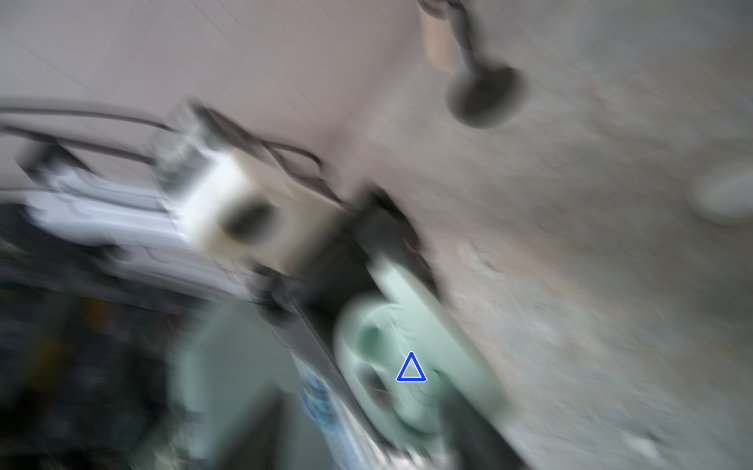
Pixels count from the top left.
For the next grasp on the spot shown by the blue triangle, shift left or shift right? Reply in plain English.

Relative to the gripper, the spot shown by the blue triangle is on the right.

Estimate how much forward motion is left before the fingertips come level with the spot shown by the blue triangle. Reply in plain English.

To be level with the spot shown by the blue triangle, the gripper must still advance 1.5 cm.

